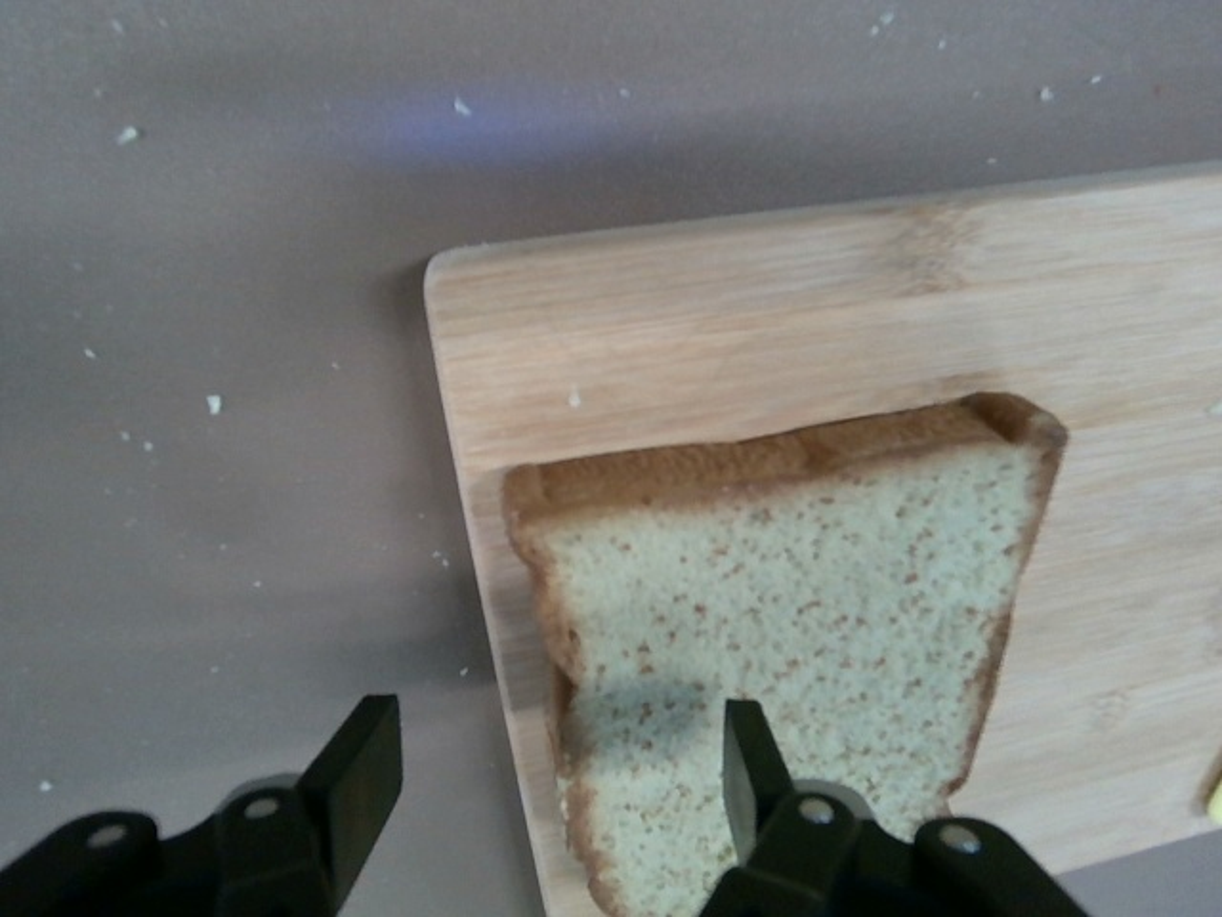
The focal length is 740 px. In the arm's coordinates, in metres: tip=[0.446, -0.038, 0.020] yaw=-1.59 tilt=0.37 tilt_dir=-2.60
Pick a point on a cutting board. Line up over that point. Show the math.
Cutting board: pixel (1072, 297)
Spot straight below the gripper: (567, 730)
Gap right in the image: about 0.114 m
Gap up in the image: about 0.088 m
Image right, in the arm's axes = (cos(yaw), sin(yaw)) = (cos(-1.59), sin(-1.59)) = (-0.019, -1.000)
Image up, in the arm's axes = (-sin(yaw), cos(yaw)) = (1.000, -0.019)
Move = gap right * image right + gap up * image up = 0.114 * (-0.019, -1.000) + 0.088 * (1.000, -0.019) = (0.086, -0.116) m
Target = tip + move = (0.446, -0.038) + (0.086, -0.116) = (0.532, -0.154) m
Length of the move = sqrt(0.086^2 + (-0.116)^2) = 0.144 m
Already lined up (within 0.02 m)? 0.144 >= 0.02, so no
